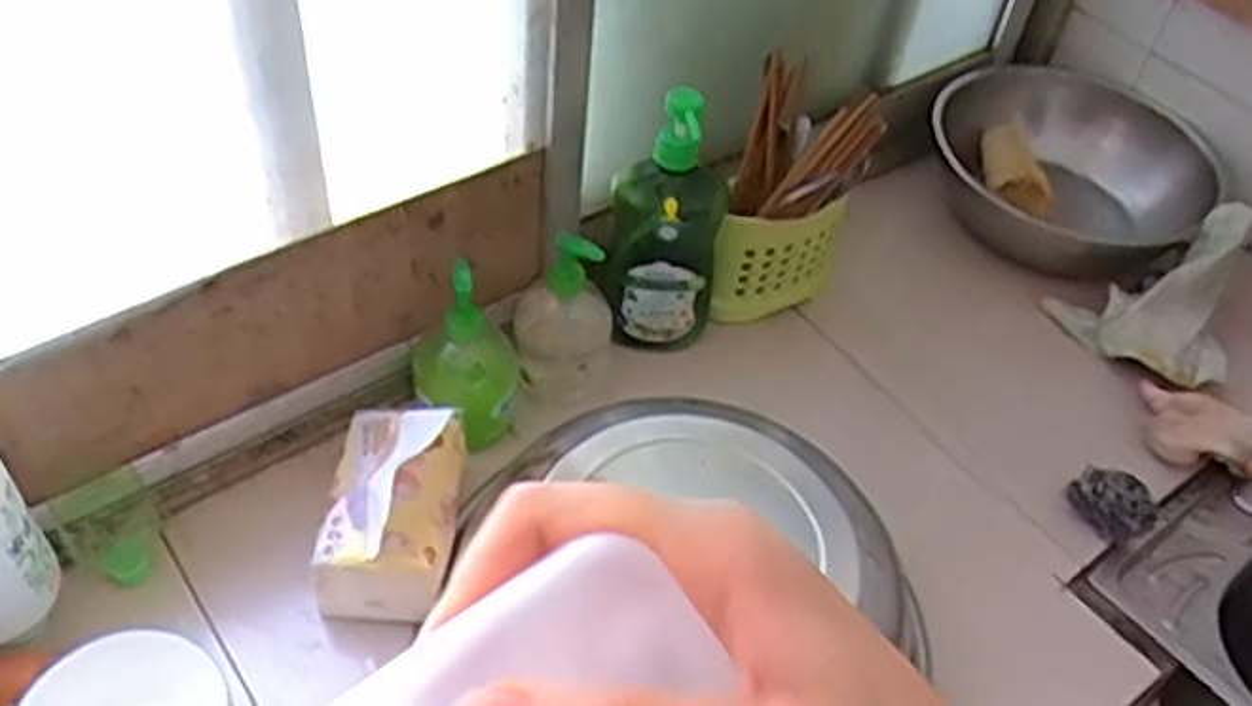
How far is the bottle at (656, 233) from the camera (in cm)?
92.3
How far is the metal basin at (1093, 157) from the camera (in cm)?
121.6
